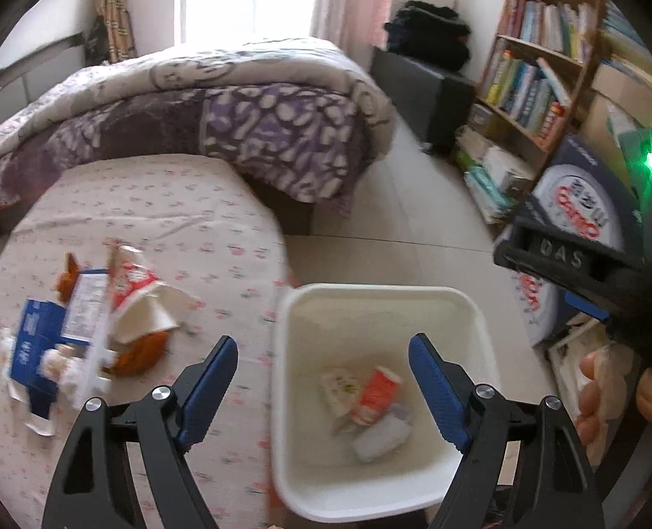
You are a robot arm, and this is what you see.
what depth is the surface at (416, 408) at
36.1 centimeters.
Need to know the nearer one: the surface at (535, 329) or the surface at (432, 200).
The surface at (535, 329).
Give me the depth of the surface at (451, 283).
62.9 centimeters.
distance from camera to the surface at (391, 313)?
29.7 centimeters.
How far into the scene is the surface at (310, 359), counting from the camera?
40.1 centimeters.
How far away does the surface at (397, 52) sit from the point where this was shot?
114.7 centimeters.
